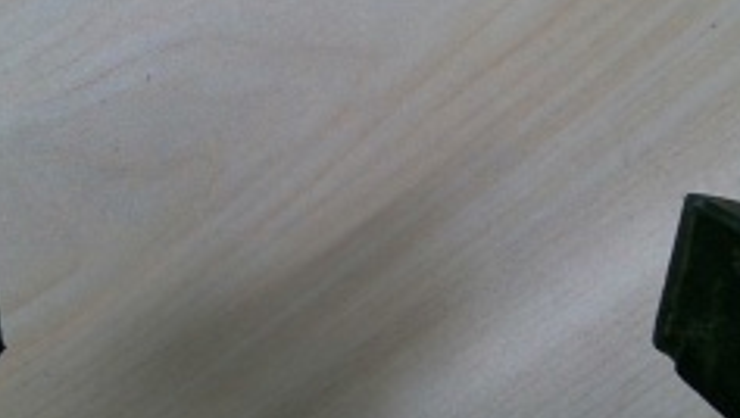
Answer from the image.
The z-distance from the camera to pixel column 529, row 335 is 14.6 centimeters.
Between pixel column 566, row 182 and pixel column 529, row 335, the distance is 3.3 centimeters.
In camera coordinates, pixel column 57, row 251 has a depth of 13.0 centimeters.
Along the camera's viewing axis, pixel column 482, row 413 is 14.3 centimeters out.
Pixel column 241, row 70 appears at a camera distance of 13.9 centimeters.
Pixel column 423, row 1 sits 14.7 centimeters from the camera.
